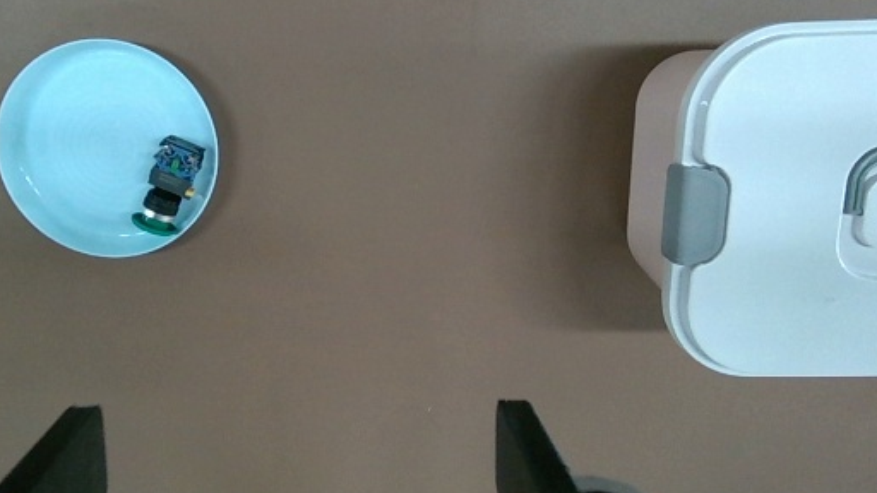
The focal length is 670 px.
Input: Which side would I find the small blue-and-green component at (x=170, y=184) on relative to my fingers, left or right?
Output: Left
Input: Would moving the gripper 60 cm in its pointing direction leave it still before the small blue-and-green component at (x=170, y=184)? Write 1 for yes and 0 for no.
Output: 0
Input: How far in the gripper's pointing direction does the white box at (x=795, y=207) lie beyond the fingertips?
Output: 25.3 cm
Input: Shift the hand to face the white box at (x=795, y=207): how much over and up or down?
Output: Right 29.3 cm, up 1.2 cm
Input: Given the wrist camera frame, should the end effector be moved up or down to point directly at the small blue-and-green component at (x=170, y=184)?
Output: Up
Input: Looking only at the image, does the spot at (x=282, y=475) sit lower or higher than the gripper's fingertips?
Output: Lower
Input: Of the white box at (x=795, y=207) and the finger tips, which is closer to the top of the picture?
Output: The white box at (x=795, y=207)
